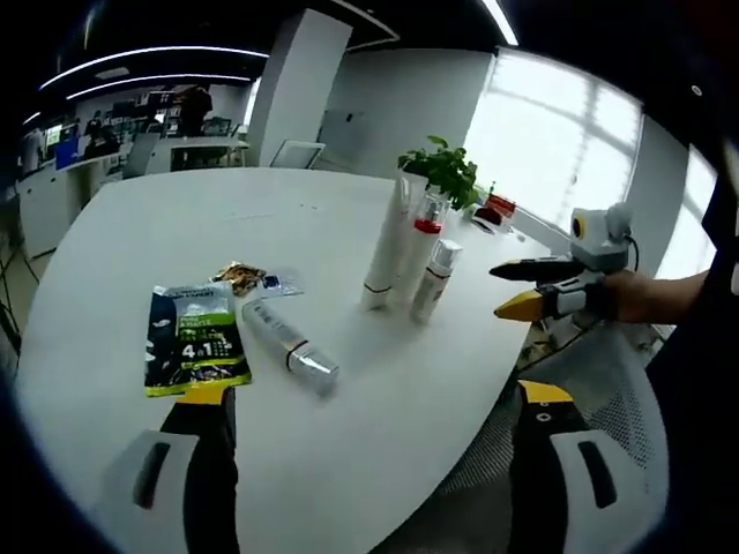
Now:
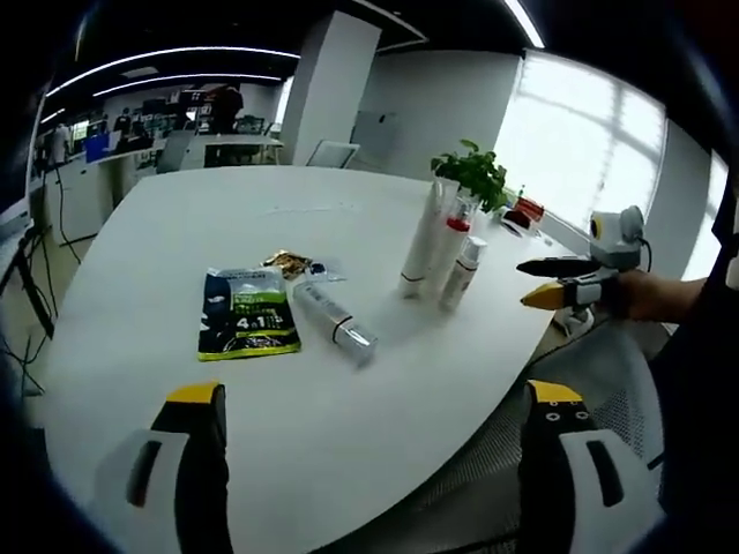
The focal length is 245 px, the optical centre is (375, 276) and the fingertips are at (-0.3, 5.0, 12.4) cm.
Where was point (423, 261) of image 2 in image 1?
[389, 268]
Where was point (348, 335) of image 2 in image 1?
[302, 363]
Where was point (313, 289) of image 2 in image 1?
[262, 308]
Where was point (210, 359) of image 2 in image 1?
[156, 395]
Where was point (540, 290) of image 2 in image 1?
[516, 301]
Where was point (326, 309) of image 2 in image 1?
[277, 333]
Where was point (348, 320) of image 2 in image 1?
[302, 345]
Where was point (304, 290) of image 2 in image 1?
[252, 310]
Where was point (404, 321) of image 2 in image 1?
[371, 338]
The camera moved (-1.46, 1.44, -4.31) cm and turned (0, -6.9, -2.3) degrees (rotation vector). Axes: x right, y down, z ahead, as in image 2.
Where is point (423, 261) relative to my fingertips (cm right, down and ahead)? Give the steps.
Same point in image 1: (389, 268)
Lens distortion: small
Without the rotation = (389, 268) rotated by (0, 6.9, 2.3) degrees = (419, 269)
Disparity in y = 269 − 261 = 8 px, too small to triangulate
Depth by eye ≈ 35.4 cm
Right of the camera = (x − centre x) × depth / focal length = (423 − 375) × 35.4 / 245 = 6.9 cm
Down from the camera = (y − centre y) × depth / focal length = (261 − 276) × 35.4 / 245 = -2.2 cm
Offset = (right, down, depth) − fingertips = (6.9, -2.2, 35.4) − (-0.3, 5.0, 12.4) = (7.2, -7.2, 23.0) cm
Between the fingers? no
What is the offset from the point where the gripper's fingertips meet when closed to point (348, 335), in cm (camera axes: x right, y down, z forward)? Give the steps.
Same point in image 1: (302, 363)
Lens distortion: too large to triangulate
Depth by eye ≈ 25.7 cm
Right of the camera ≈ -2.9 cm
Down from the camera ≈ 6.4 cm
Offset = (right, down, depth) − fingertips = (-2.9, 6.4, 25.7) − (-0.3, 5.0, 12.4) = (-2.6, 1.4, 13.3) cm
Between the fingers? no
